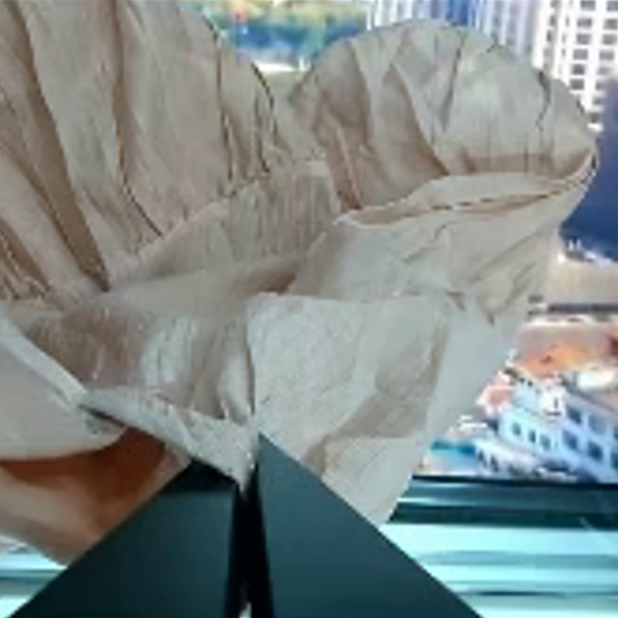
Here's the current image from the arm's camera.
What's the 3D distance the spot at column 76, row 110 to the spot at column 589, row 544 in mm? No need to be exact. Spell it out.
=> Three hundred seventy-one millimetres.
How far does the spot at column 5, row 219 lie from the point of view of this shot in mm? No need to be exact. Spell it out.
=> Four hundred forty-six millimetres.
Camera-to-spot at column 593, row 481 range in mm? No need to be exact. Spell it out.
=> Four hundred eighty-five millimetres.
In the actual world, the spot at column 5, row 219 is how far from the spot at column 496, row 443 in mm? No need to be exact. Spell it out.
=> Two hundred ninety-two millimetres.
